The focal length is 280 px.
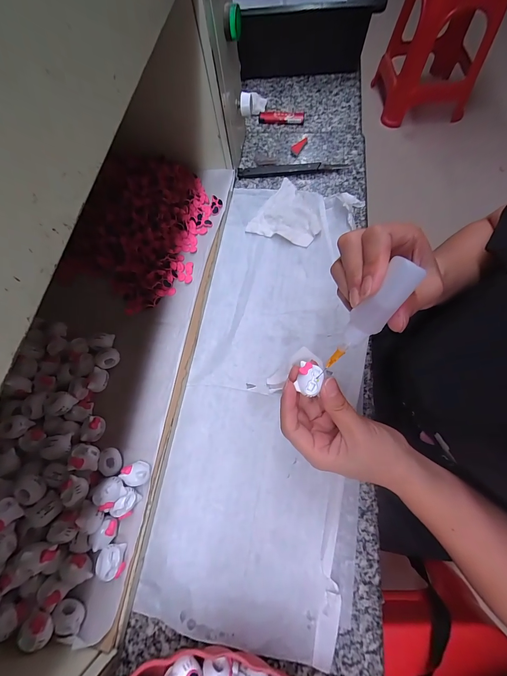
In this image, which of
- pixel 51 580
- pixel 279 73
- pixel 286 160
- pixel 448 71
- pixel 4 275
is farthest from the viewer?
pixel 448 71

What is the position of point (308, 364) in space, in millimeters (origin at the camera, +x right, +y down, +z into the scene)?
(44, 21, 223)

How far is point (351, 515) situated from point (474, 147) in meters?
2.022

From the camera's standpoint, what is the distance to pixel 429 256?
19.6 cm

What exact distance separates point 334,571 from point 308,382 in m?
0.184

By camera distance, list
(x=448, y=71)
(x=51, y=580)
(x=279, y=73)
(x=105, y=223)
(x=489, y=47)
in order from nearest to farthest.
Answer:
(x=51, y=580), (x=105, y=223), (x=279, y=73), (x=489, y=47), (x=448, y=71)

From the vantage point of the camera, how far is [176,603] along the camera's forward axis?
9.85 inches

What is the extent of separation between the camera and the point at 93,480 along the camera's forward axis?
0.264 m

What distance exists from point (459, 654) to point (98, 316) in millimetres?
697

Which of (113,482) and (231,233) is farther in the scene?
(231,233)

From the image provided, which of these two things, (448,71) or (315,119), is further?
(448,71)

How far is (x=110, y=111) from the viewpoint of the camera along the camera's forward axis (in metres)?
0.151

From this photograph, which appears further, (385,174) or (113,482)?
(385,174)

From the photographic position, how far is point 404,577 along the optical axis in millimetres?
535

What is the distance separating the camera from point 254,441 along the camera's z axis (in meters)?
0.294

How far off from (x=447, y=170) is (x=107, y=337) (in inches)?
75.04

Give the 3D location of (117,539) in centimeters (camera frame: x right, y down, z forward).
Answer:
(-12.8, 18.9, 26.2)

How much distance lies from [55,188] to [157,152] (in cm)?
36.9

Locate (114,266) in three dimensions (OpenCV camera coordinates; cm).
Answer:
(-17.8, -9.1, 35.6)

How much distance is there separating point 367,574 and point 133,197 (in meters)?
0.493

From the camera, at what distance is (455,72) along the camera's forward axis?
5.120ft

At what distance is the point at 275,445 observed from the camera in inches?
11.46

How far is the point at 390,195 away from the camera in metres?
1.511
